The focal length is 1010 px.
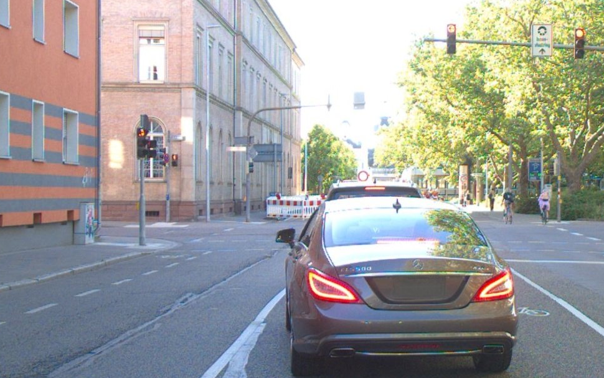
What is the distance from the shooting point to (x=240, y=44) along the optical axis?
194 feet

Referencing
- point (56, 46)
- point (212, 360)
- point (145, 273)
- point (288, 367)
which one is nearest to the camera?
point (288, 367)

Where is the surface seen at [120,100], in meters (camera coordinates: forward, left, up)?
(47.11, 8.23, 3.87)

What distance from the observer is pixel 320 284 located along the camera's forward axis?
7.70m

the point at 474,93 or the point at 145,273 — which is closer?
the point at 145,273

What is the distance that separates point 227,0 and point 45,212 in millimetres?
32595

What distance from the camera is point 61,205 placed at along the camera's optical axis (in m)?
26.5

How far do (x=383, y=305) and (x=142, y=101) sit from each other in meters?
40.6

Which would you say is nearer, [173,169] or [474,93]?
[173,169]

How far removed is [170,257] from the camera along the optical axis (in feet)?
80.8

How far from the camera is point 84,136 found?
93.6ft

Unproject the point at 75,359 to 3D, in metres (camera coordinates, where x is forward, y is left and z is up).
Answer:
(9.91, 2.15, -1.55)

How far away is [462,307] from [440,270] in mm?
315

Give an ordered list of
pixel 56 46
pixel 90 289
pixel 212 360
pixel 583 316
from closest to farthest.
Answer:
1. pixel 212 360
2. pixel 583 316
3. pixel 90 289
4. pixel 56 46

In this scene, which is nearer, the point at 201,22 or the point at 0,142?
the point at 0,142

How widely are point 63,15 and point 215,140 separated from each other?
25.9 meters

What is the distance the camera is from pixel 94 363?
9.45 metres

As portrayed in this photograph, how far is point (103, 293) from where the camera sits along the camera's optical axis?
1598 cm

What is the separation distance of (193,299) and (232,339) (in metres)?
4.40

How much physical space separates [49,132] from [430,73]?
49984mm

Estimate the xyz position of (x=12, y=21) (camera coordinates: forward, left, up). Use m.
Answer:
(23.23, 6.42, 3.56)

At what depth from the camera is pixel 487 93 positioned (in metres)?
66.5

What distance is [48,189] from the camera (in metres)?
25.6
